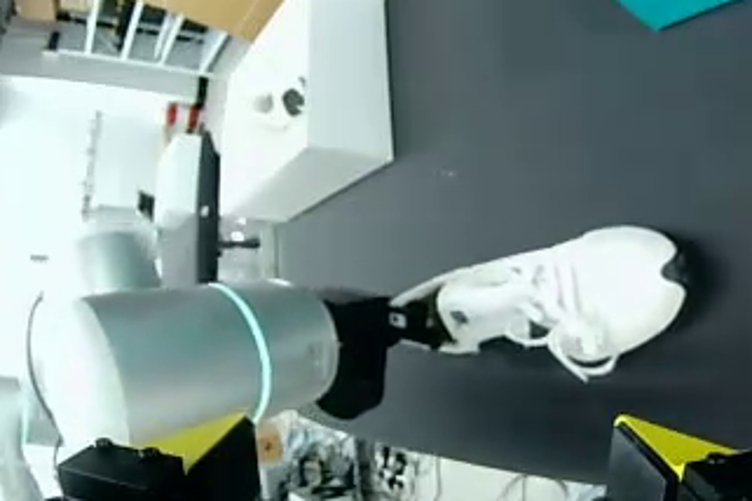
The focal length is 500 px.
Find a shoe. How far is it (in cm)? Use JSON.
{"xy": [591, 296], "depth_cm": 37.4}
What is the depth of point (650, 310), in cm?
35.1
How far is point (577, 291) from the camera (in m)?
0.380
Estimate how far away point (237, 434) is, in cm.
10.1
